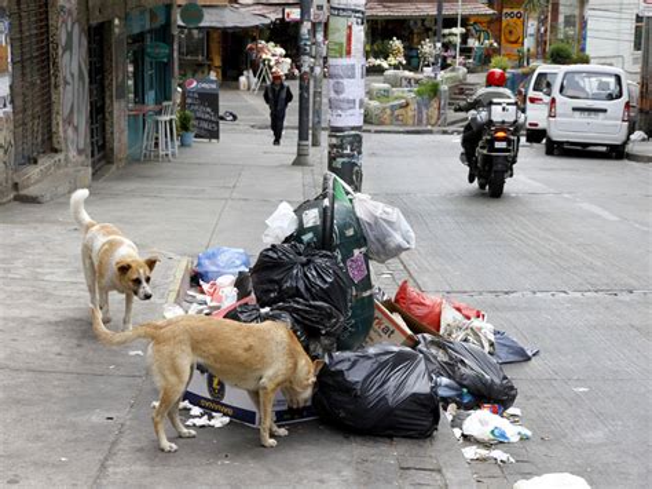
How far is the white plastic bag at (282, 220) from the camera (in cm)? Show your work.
Opposite edges: (293, 207), (263, 243)
Real span ≈ 30.3 cm
Span in pixels = √((293 - 263)² + (243 - 207)²) = 47 px
Focal length ≈ 1060 px
Distance = focal length · real span / span in pixels = 1060 · 30.3 / 47 = 683.4 cm
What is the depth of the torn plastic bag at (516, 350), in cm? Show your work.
Opposite edges: (494, 331), (538, 354)
Real span ≈ 37.2 cm
Span in pixels = √((538 - 494)² + (354 - 331)²) = 50 px
Distance = focal length · real span / span in pixels = 1060 · 37.2 / 50 = 788.6 cm
